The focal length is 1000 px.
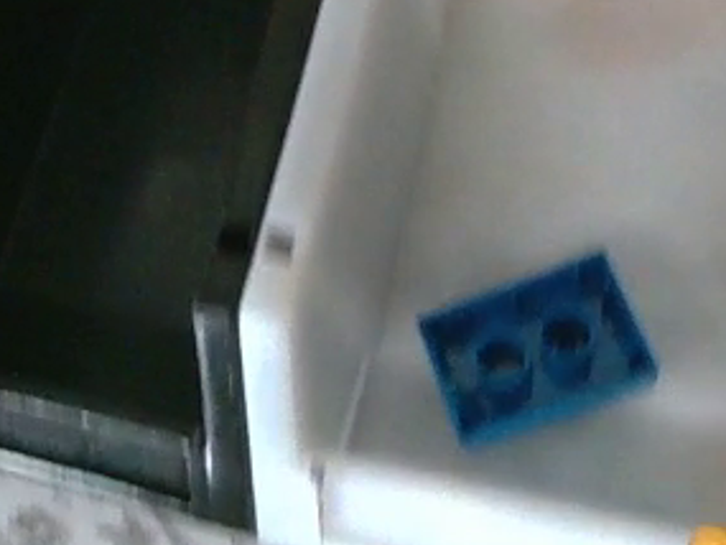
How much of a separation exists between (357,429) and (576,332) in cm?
6.1

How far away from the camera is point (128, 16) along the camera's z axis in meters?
0.317

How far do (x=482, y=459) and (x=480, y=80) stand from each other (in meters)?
0.106

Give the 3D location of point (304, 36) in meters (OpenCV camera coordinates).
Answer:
(-0.013, -0.051, 0.213)

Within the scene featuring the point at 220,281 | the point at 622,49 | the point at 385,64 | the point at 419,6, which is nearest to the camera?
the point at 220,281

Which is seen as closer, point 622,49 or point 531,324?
point 531,324

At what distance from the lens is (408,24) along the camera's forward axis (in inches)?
9.68

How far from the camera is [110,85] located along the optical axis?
31.0 centimetres

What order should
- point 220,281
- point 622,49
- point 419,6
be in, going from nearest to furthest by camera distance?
point 220,281, point 419,6, point 622,49

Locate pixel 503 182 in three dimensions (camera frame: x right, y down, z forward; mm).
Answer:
(38, -25, 274)

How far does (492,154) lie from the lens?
277 mm

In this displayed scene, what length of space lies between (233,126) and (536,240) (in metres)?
0.096

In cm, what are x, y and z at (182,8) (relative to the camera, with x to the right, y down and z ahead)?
(-5.8, -8.5, 31.3)

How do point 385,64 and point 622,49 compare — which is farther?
point 622,49

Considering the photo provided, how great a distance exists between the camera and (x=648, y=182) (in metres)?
0.267

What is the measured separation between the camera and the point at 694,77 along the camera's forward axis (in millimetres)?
273

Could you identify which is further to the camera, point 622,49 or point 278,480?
point 622,49

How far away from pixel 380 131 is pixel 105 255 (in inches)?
4.03

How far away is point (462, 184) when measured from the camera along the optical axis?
0.277 m

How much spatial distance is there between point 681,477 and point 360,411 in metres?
0.079

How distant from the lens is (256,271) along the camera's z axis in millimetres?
197

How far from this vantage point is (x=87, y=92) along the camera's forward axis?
0.311m

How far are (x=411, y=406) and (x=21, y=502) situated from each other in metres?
0.114
